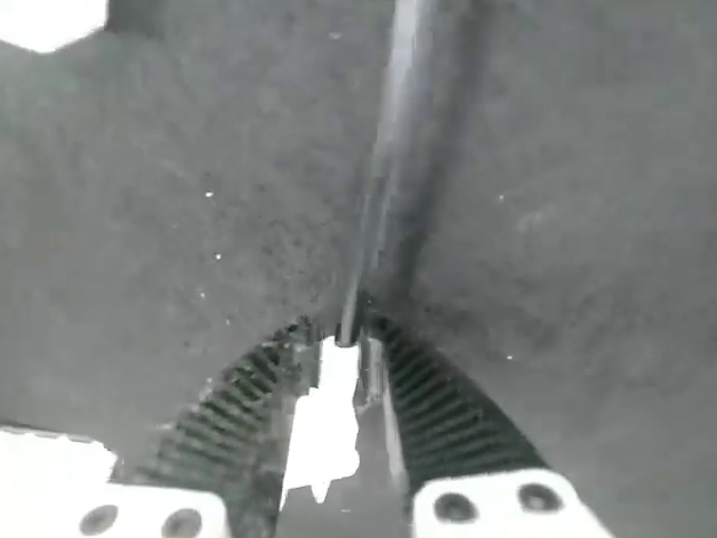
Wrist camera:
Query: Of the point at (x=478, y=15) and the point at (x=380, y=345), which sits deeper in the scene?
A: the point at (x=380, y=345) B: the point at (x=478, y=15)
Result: A
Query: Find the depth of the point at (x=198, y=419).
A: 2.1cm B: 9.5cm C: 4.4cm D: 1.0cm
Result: B
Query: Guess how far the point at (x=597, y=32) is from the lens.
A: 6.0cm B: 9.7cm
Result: B
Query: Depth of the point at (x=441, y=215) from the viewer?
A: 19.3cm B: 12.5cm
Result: B
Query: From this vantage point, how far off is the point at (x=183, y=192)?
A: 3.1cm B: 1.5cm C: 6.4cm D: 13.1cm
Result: D
